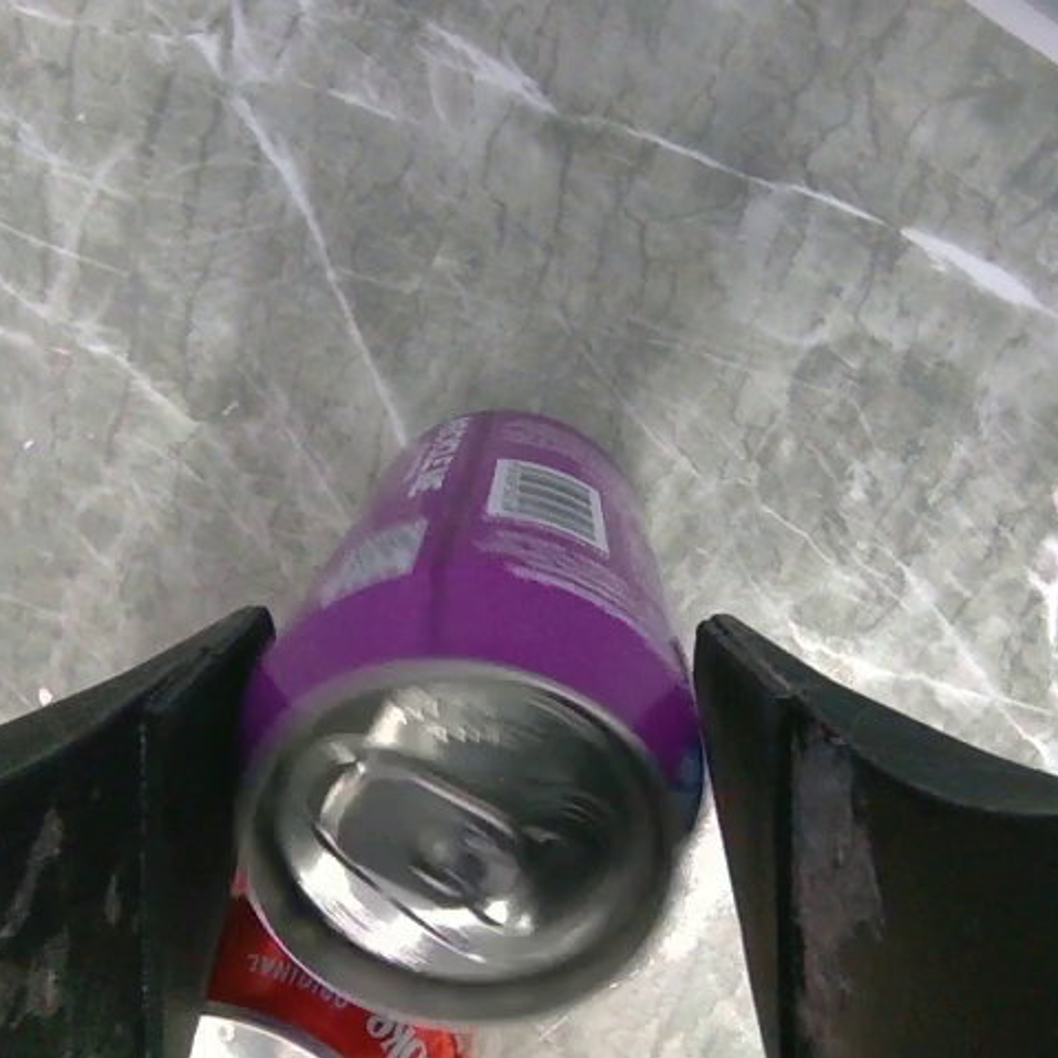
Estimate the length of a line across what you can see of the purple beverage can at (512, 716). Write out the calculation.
Physical span ≈ 5.9 cm
Edges: (244, 716), (696, 716)
Span in the image = 696 - 244 = 452 px
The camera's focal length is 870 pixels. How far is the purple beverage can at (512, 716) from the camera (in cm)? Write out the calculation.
Depth = focal length × physical span / span in the image = 870 × 5.9 / 452 = 11.4 cm
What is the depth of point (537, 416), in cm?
20.2
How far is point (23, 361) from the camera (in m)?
0.219
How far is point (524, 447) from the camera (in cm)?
16.9
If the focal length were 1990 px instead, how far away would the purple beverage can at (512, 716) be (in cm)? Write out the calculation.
Depth = focal length × physical span / span in the image = 1990 × 5.9 / 452 = 26.0 cm
